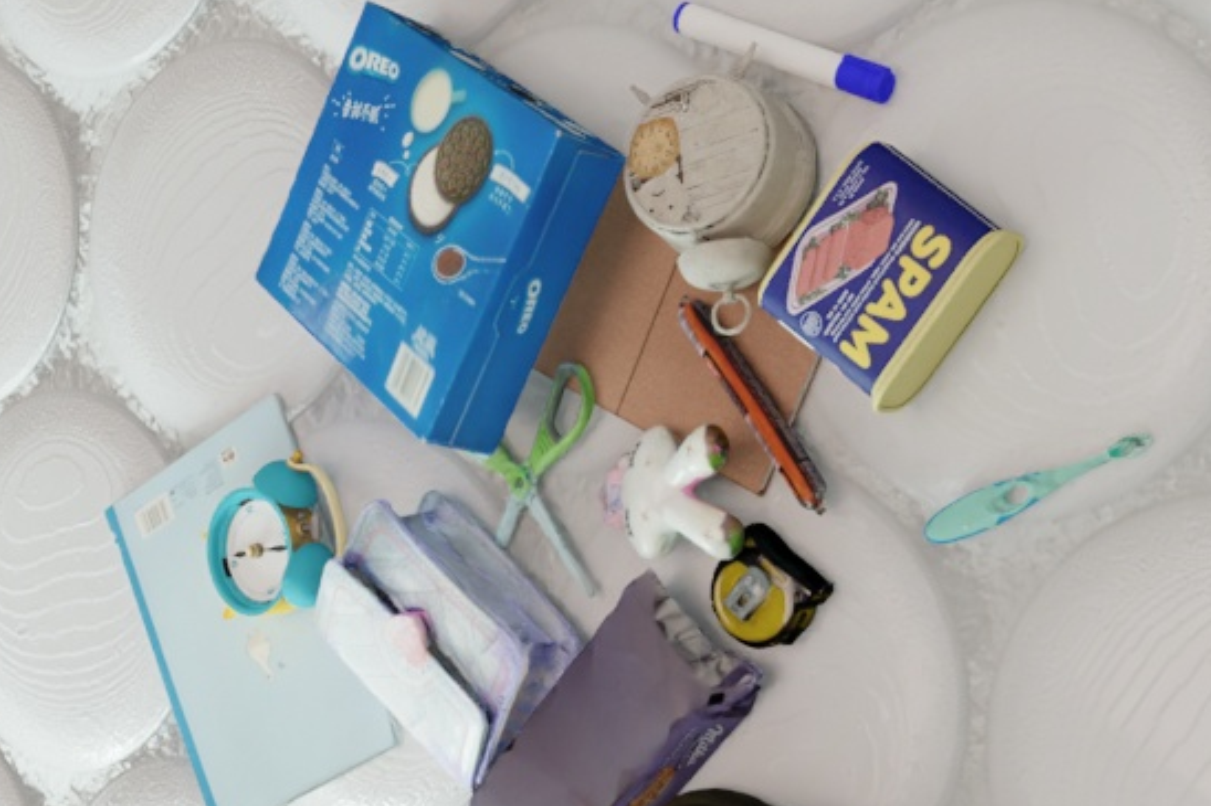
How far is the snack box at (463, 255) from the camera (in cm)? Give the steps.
Edges: (504, 73), (363, 384)
Real size ≈ 20.4 cm
Size in pixels = sqrt((504 - 363)^2 + (384 - 73)^2) = 341 px
Focal length ≈ 2030 px
Distance = focal length * real size / size in pixels = 2030 * 20.4 / 341 = 121.4 cm
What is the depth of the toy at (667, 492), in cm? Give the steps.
Edges: (616, 519), (740, 520)
Real size ≈ 7.0 cm
Size in pixels = sqrt((740 - 616)^2 + (520 - 519)^2) = 124 px
Distance = focal length * real size / size in pixels = 2030 * 7.0 / 124 = 114.6 cm
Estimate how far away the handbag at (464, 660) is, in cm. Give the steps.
Edges: (353, 524), (528, 717)
Real size ≈ 15.9 cm
Size in pixels = sqrt((528 - 353)^2 + (717 - 524)^2) = 261 px
Distance = focal length * real size / size in pixels = 2030 * 15.9 / 261 = 123.7 cm
